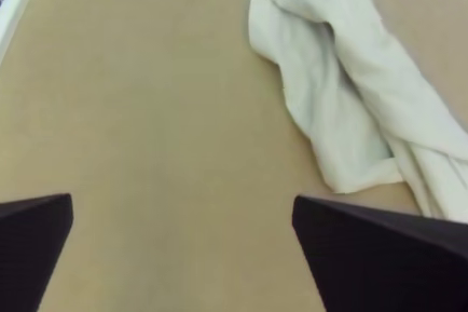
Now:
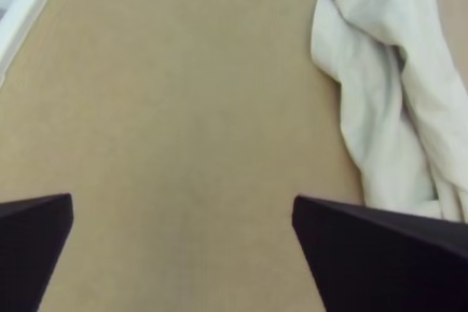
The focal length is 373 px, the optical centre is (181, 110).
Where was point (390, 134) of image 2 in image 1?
[331, 102]
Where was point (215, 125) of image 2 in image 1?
[171, 118]
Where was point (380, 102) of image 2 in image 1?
[318, 75]
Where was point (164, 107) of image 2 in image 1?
[125, 108]
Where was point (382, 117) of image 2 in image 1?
[321, 88]
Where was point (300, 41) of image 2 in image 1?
[240, 33]
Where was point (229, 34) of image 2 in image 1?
[174, 37]
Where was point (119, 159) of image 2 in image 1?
[93, 158]
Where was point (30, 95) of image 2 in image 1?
[11, 115]
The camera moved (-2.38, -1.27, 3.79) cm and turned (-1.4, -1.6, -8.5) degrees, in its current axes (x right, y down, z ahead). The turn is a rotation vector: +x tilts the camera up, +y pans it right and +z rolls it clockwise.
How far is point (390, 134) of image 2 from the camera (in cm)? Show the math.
In image 1: (331, 102)
Lens distortion: too large to triangulate
Depth by eye ≈ 24.5 cm
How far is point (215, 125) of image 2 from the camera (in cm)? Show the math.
In image 1: (171, 118)
Lens distortion: small
Without the rotation = (171, 118) rotated by (1.4, 1.6, 8.5) degrees = (181, 108)
Parallax in x = 181 - 215 = -34 px
Pixels from centre = 181 - 181 = 0 px
Depth = (focal length * move right - pixels from centre * move ahead) / parallax = (373 * (-2.38) - 0 * 3.79) / (-34) = (-887.74 - 0) / (-34) = -887.74 / (-34) = 26.1 cm
